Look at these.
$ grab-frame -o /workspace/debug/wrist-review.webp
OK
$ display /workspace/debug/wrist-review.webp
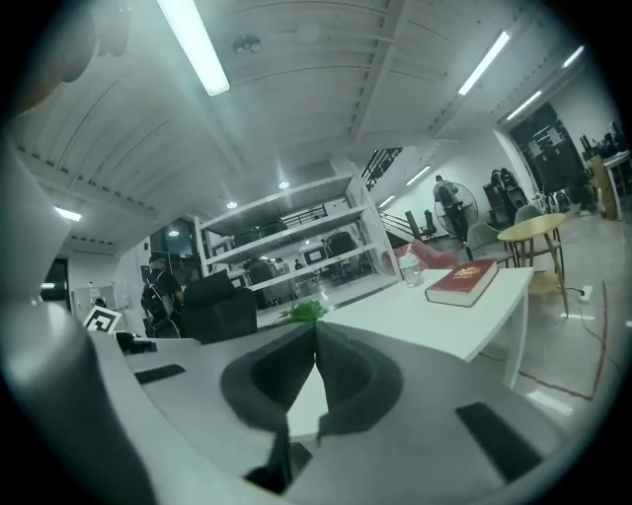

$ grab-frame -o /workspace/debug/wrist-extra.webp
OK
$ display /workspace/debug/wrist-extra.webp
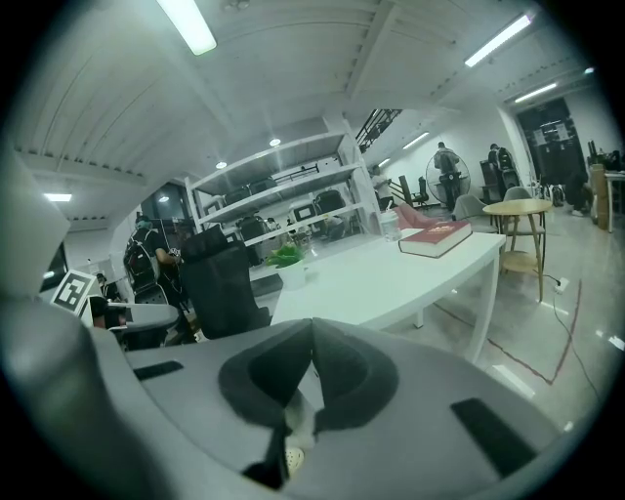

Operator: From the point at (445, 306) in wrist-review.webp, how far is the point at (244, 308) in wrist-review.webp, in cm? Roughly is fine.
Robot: About 89cm.
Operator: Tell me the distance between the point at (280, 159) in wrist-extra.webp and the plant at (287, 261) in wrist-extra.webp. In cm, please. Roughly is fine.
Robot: About 159cm.
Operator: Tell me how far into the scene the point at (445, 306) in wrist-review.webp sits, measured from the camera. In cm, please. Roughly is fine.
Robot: About 36cm.
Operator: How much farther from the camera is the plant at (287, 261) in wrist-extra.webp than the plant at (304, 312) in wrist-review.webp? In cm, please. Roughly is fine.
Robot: 9cm.
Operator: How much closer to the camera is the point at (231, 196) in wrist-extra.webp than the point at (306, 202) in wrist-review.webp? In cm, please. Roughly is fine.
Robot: 46cm.
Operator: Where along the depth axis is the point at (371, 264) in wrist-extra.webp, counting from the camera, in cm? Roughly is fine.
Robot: About 53cm.
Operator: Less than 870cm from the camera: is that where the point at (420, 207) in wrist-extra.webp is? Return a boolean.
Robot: True
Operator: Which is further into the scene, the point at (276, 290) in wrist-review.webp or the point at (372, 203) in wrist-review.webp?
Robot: The point at (276, 290) in wrist-review.webp.
